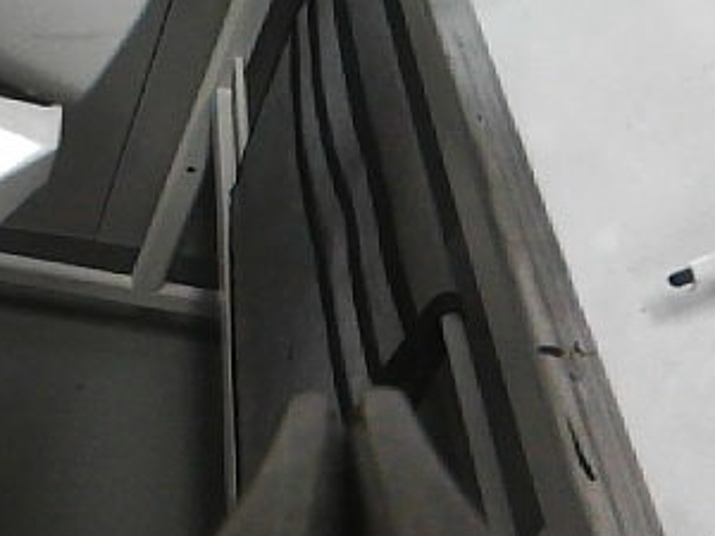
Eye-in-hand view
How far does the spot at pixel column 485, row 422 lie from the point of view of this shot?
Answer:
0.444 m
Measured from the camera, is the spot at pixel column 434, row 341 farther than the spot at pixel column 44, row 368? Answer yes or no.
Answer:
no
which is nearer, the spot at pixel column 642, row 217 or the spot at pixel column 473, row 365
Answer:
the spot at pixel column 642, row 217
